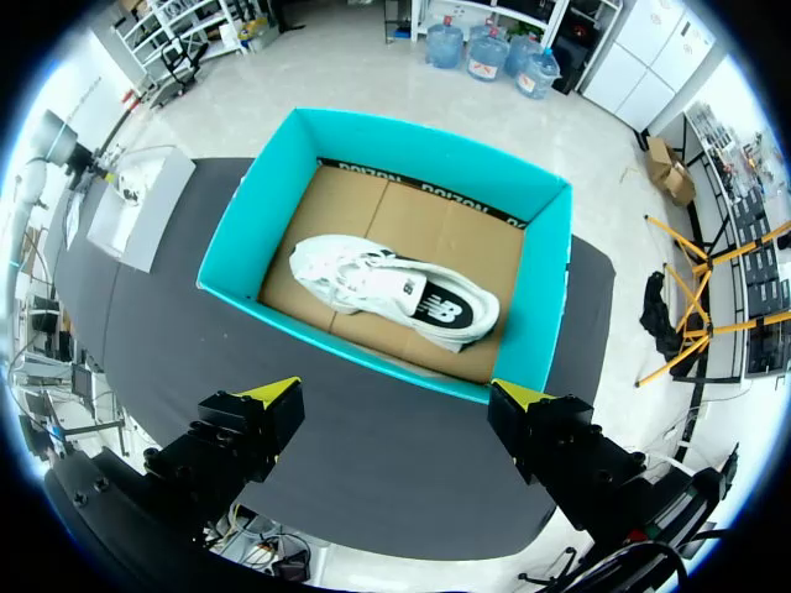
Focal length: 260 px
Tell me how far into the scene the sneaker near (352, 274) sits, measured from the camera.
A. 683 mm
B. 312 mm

B

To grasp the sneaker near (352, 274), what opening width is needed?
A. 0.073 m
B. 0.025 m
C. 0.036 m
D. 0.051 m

A

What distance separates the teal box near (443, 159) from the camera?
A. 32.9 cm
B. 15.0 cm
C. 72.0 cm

A

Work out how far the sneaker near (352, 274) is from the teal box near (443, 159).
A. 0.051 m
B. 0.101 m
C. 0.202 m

C

